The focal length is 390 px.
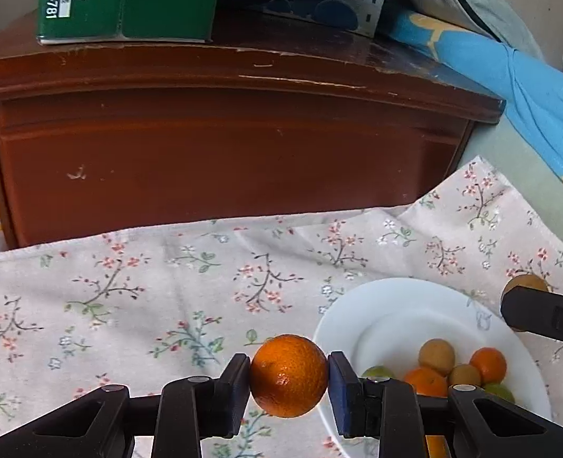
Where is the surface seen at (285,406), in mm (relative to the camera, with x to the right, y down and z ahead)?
(1, 62, 129)

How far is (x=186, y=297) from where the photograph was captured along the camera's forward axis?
0.29 metres

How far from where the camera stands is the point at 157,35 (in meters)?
0.22

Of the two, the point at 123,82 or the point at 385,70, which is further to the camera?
the point at 385,70

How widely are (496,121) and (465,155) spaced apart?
0.06m

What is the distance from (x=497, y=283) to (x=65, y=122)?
0.42 metres

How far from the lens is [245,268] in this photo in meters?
0.31

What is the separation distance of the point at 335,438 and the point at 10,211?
0.30m

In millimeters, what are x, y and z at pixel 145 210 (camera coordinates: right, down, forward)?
(-113, -17, 314)

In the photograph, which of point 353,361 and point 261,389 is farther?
point 353,361

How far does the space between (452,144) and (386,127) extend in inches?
3.86

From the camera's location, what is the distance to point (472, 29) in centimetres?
41.7

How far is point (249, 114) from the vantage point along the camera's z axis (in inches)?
11.52

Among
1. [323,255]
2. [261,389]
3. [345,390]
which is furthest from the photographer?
[323,255]

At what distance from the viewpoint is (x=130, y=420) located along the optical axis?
0.275ft

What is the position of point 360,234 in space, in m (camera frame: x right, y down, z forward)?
(0.080, 0.005, 0.391)

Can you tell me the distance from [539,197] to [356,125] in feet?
0.65

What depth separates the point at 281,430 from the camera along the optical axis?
0.22 metres

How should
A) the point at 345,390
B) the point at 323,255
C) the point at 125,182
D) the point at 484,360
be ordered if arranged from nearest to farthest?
the point at 345,390 < the point at 484,360 < the point at 125,182 < the point at 323,255

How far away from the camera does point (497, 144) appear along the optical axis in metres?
0.38

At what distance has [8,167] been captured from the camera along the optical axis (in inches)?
9.47

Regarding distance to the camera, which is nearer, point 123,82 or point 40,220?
point 123,82

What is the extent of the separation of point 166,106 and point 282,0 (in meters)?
0.30
